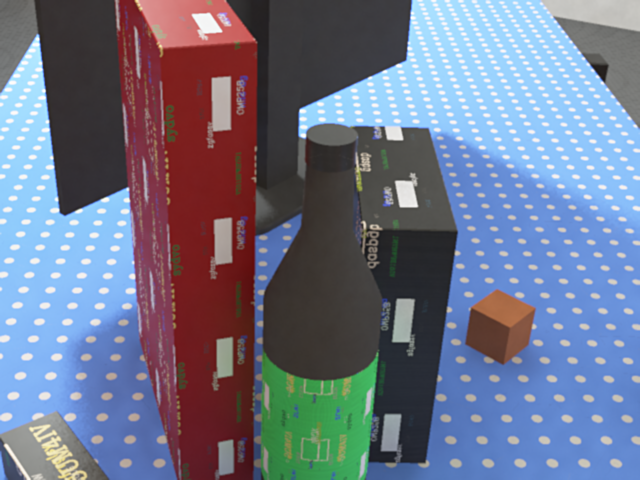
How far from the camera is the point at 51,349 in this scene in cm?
83.9

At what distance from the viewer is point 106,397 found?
0.79m

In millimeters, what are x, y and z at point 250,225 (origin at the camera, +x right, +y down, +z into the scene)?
(-44, -9, 595)

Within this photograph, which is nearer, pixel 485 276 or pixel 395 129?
pixel 395 129

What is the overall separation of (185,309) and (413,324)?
163 mm

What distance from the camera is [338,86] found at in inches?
46.08

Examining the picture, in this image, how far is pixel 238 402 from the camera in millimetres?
669

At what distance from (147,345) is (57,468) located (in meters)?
0.15

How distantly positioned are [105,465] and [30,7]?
10.258 feet

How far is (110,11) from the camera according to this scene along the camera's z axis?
845 millimetres

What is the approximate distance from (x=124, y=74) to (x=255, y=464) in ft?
1.02

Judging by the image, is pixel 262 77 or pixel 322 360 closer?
pixel 322 360

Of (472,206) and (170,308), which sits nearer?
(170,308)

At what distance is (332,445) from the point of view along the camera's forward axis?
61.9 centimetres

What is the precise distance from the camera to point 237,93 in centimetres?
54.5

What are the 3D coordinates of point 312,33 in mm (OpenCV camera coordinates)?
(-9, -238, 1090)

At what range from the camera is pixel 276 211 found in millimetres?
1044
